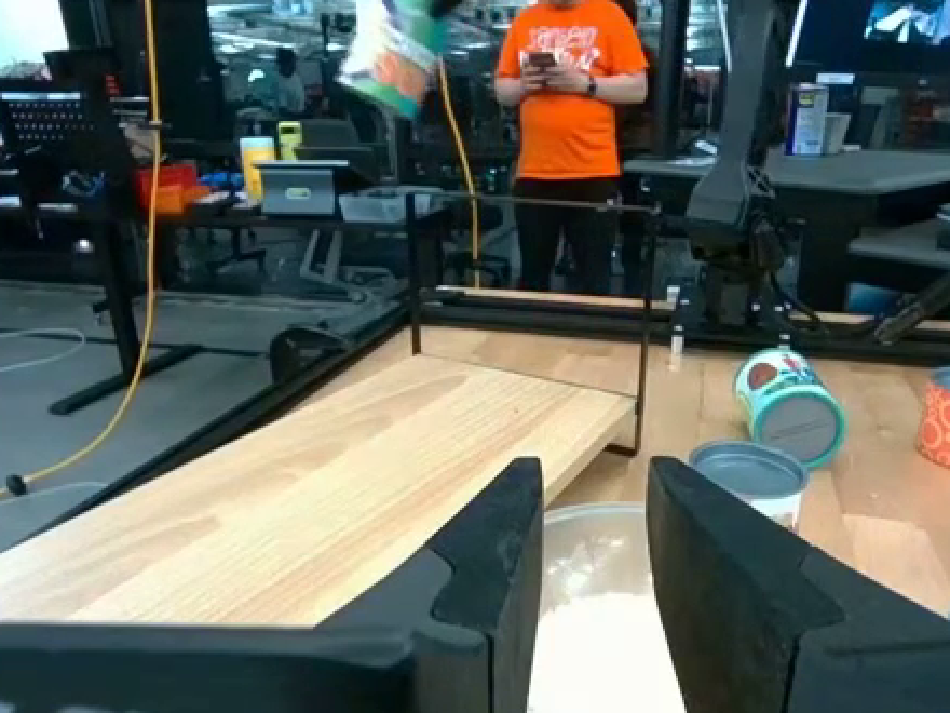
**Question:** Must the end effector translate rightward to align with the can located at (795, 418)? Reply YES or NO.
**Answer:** YES

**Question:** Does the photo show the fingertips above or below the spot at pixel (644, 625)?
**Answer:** above

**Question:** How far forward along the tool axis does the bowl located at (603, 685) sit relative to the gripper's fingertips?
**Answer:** 134 millimetres

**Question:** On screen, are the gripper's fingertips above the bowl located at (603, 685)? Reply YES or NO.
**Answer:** YES

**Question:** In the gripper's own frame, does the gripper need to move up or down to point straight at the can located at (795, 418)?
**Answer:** down

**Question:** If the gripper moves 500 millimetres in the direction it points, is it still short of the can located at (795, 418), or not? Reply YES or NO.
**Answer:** NO

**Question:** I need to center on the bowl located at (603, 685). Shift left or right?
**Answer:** right

